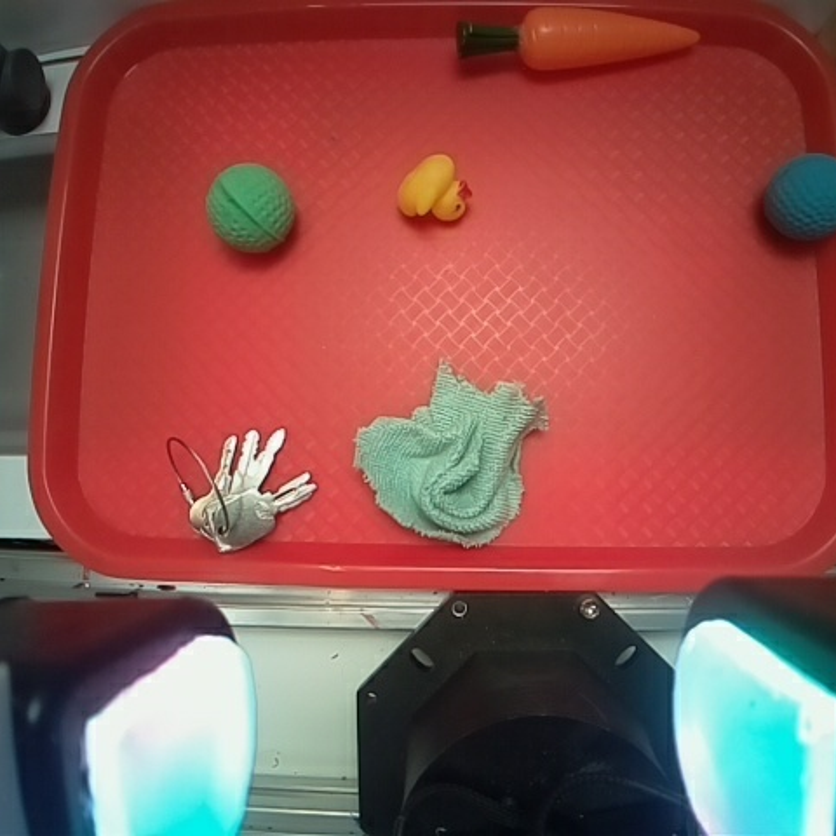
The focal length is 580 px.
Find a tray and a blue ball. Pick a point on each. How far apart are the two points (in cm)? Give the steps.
Tray: at (72, 349), depth ≈ 28.1 cm
Blue ball: at (810, 195), depth ≈ 25.6 cm
Difference across the image ≈ 36.4 cm
Depth difference = 28.1 − 25.6 = 2.5 cm
Total distance = √(difference across the image² + depth difference²) = √(36.4² + 2.5²) = 36.5 cm
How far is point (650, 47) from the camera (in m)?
0.287
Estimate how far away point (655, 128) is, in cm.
29.4
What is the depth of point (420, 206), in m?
0.274
